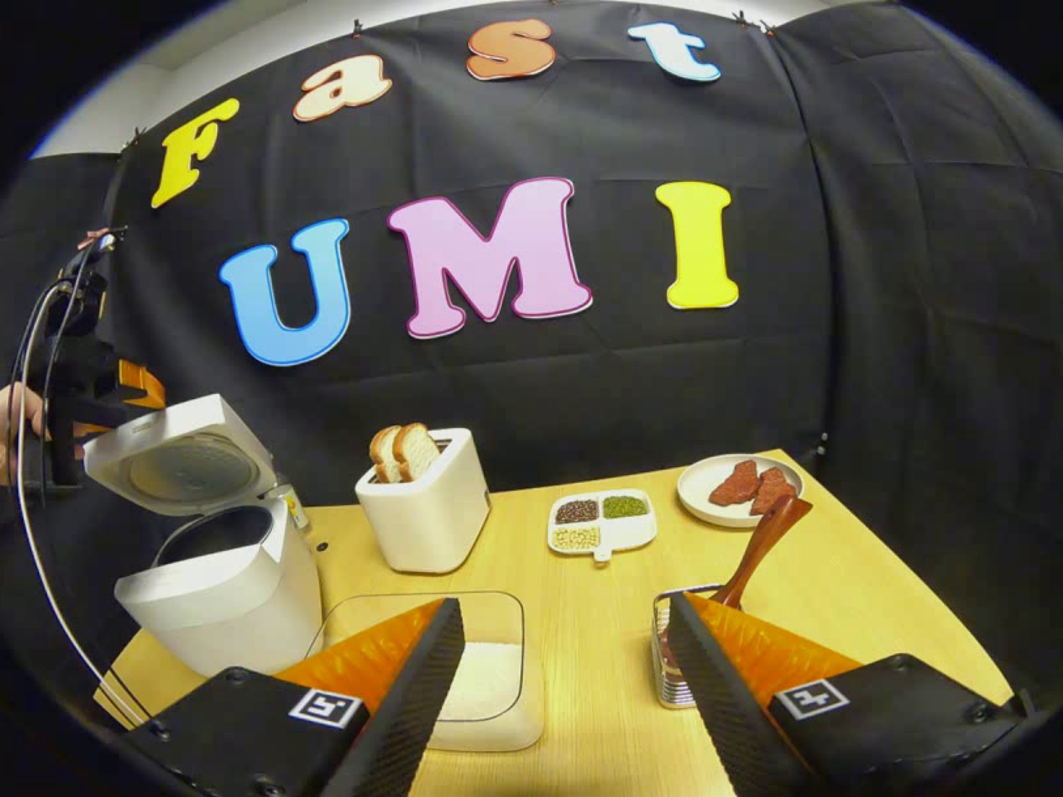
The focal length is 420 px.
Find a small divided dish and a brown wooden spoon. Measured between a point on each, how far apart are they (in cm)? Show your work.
Small divided dish: at (602, 522), depth ≈ 60.1 cm
Brown wooden spoon: at (761, 546), depth ≈ 29.1 cm
Difference across the image ≈ 11.5 cm
Depth difference = 60.1 - 29.1 = 31.0 cm
Straight-line distance = √(difference across the image² + depth difference²) = √(11.5² + 31.0²) = 33.1 cm
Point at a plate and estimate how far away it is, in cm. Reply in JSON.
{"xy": [700, 484], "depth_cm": 66.3}
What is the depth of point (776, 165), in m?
0.692
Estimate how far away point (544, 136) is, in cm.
64.4
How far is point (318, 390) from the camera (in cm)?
76.0
